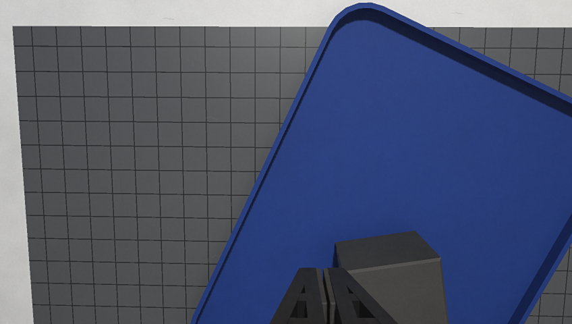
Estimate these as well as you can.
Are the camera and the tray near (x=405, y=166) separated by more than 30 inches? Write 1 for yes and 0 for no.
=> 0
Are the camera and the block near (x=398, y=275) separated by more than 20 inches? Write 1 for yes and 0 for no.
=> 0
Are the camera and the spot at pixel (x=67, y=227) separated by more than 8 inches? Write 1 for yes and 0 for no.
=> 1
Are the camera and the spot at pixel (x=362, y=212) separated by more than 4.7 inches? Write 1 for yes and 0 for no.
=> 1
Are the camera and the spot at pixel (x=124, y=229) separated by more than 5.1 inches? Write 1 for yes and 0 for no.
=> 1
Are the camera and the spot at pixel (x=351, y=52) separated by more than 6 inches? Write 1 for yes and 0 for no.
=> 1
